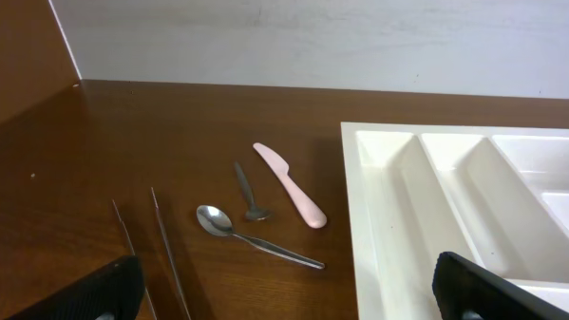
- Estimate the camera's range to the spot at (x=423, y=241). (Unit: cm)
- It's roughly 30.4 centimetres from the lens.
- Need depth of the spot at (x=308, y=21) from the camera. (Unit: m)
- It's roughly 0.544 metres from the lens.
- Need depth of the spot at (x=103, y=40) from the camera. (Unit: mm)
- That's 630 millimetres.
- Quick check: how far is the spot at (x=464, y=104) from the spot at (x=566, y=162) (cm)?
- Around 19.1 centimetres, point to point.
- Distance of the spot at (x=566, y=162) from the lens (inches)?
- 14.8 inches or so.
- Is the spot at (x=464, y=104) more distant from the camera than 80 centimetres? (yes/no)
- no
